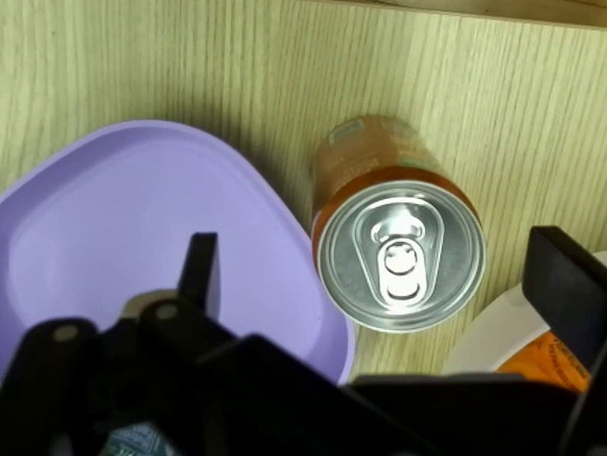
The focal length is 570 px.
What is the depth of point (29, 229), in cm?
30.6
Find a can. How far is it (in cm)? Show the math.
Pixel: (397, 230)
Edge pixels: (314, 261), (459, 189)
Size in pixels = sqrt((459 - 314)^2 + (261 - 189)^2) = 162 px
True size: about 5.2 cm
Distance = focal length * true size / size in pixels = 570 * 5.2 / 162 = 18.3 cm
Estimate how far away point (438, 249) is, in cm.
18.4
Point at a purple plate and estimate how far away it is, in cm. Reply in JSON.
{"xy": [75, 244], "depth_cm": 30.7}
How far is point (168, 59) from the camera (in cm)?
27.5
